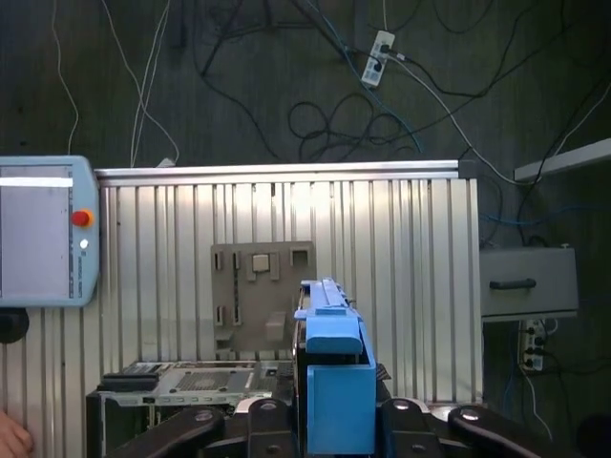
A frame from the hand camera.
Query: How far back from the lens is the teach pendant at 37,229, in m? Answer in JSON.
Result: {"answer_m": 0.737}
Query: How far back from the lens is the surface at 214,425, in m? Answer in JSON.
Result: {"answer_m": 0.107}
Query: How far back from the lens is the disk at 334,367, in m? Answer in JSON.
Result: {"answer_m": 0.121}
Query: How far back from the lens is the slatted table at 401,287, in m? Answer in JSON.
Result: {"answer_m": 0.772}
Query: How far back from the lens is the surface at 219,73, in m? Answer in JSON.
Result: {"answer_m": 1.629}
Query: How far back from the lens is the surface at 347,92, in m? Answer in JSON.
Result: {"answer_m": 1.624}
